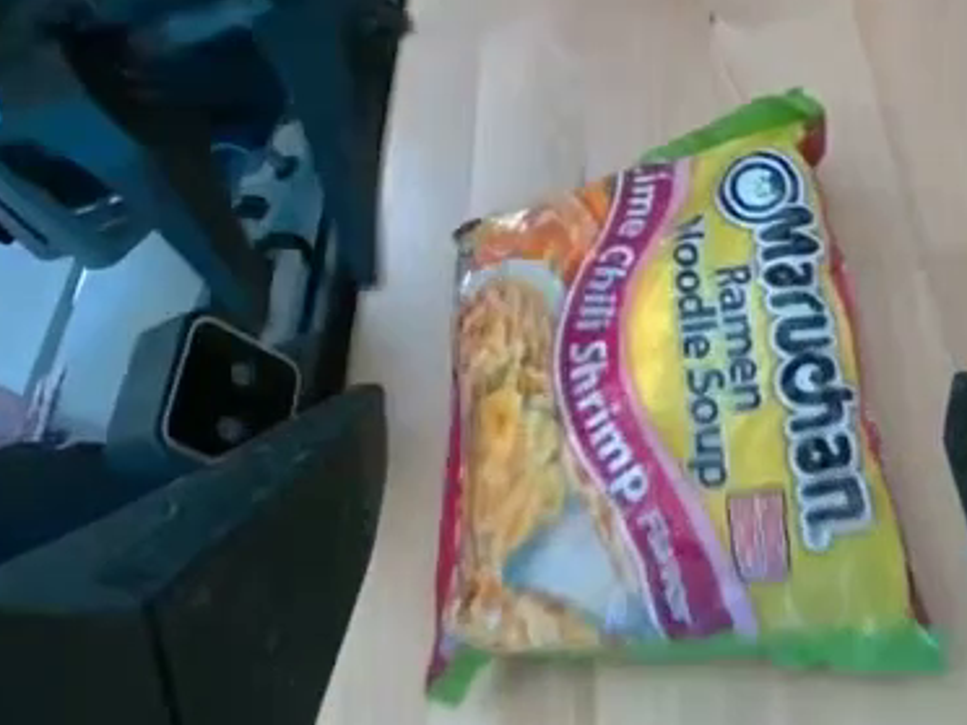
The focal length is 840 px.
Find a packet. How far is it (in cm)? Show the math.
Position in the image: (651, 370)
Edges: (650, 154), (684, 659)
Span in the image = sqrt((684 - 650)^2 + (659 - 154)^2) = 506 px
Real span: about 12.4 cm
Depth = focal length * real span / span in the image = 840 * 12.4 / 506 = 20.6 cm
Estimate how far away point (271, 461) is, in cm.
8.0
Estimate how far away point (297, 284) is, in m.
0.32
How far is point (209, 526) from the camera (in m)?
0.07
